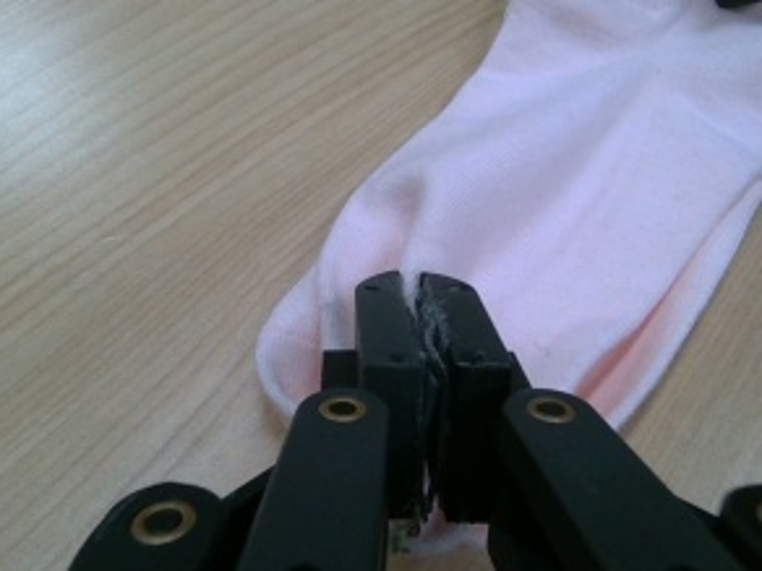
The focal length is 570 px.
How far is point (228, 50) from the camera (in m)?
0.16
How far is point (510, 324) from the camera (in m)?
0.11
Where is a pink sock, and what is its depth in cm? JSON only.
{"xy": [575, 189], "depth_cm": 12.9}
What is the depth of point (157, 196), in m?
0.13
